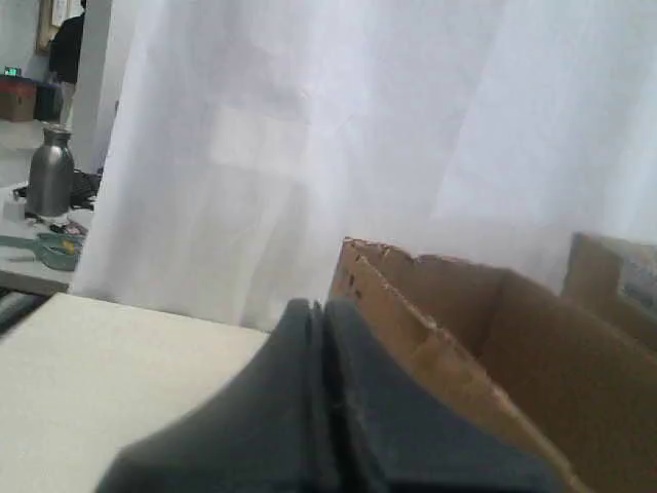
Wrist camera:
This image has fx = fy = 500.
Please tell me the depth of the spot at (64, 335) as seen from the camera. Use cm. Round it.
57cm
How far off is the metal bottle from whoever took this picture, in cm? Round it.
94cm
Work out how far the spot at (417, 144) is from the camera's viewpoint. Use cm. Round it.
68cm
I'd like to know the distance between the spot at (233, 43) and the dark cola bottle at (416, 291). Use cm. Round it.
not visible
